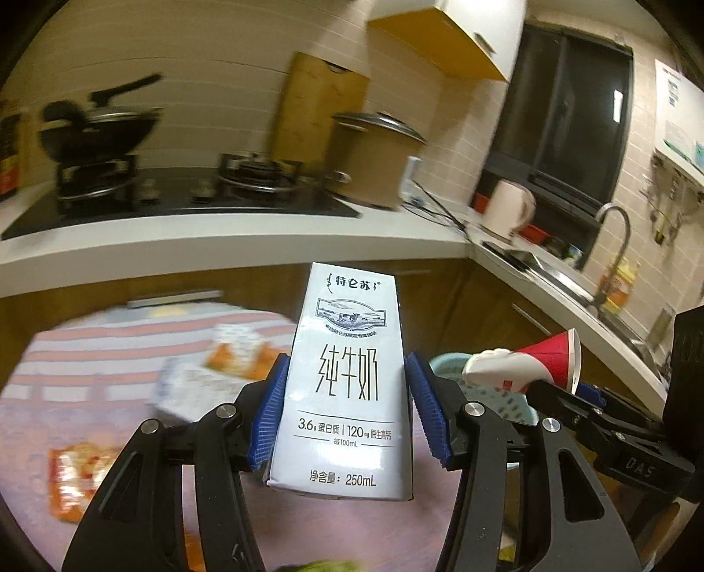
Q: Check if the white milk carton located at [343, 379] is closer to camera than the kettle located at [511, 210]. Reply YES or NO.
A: YES
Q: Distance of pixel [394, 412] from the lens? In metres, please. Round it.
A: 0.10 metres
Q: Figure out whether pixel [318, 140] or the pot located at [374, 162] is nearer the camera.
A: The pot located at [374, 162]
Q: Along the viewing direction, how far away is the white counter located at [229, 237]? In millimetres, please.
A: 323 millimetres
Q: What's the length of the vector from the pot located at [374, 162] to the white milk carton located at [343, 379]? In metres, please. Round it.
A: 0.61 metres
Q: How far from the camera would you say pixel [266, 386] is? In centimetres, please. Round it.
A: 9 centimetres
